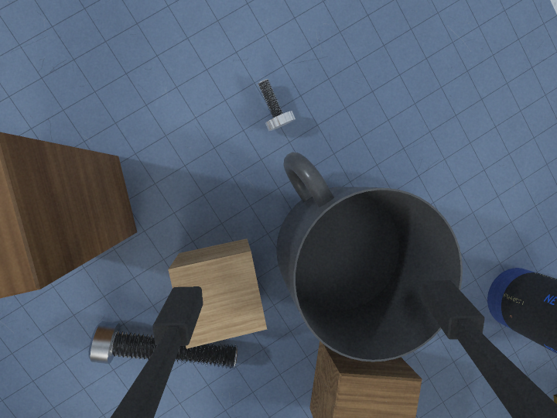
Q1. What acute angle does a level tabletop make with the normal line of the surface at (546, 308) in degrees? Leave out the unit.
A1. 0

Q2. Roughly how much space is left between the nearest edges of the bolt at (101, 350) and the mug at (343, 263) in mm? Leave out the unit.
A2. 50

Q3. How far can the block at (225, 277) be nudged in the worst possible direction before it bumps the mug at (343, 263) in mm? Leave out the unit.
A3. 16

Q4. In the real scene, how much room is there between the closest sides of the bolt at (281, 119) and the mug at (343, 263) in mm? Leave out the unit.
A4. 24

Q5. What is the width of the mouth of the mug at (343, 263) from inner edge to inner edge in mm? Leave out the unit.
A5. 88

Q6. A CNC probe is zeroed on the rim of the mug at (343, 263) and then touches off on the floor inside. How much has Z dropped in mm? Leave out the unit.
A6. 72

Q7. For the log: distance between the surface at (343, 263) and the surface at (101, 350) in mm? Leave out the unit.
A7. 163

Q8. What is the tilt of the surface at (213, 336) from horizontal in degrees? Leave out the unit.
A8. 0

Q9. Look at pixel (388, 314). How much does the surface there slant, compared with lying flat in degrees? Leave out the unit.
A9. 89

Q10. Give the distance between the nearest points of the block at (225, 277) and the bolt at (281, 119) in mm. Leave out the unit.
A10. 73

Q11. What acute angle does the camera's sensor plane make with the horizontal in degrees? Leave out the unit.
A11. 9

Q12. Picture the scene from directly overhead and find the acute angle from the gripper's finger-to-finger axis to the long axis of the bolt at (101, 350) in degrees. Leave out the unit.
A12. 12

